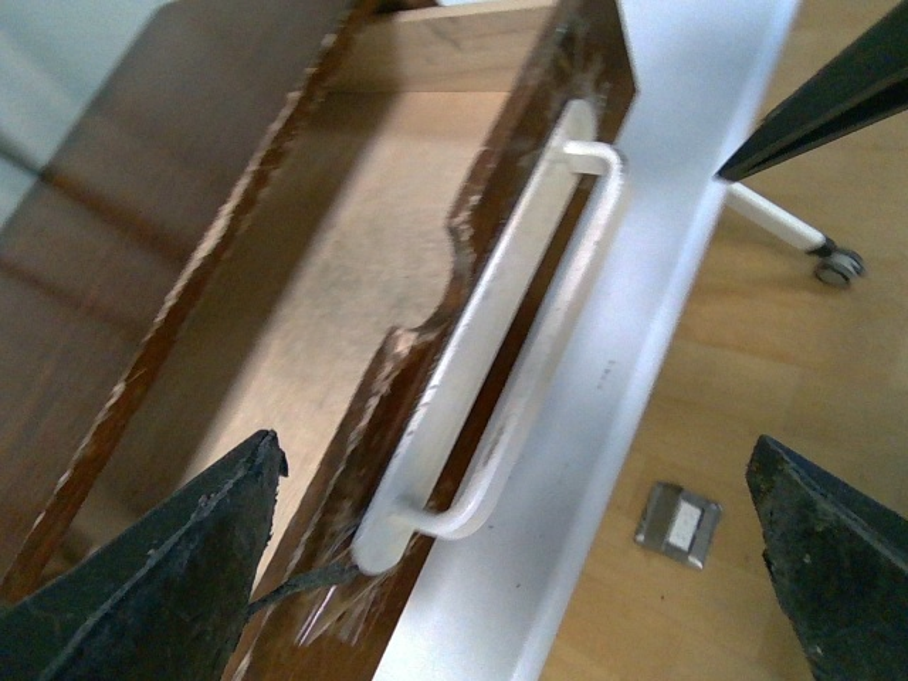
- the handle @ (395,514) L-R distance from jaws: 3.0 cm to the left.
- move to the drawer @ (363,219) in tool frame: 6.1 cm to the left, then 3.1 cm down, then 23.7 cm forward.
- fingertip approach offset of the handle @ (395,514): 5.7 cm.
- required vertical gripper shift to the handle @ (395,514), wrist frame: 7.5 cm down.
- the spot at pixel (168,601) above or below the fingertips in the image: Below.
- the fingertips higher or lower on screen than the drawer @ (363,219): Lower.
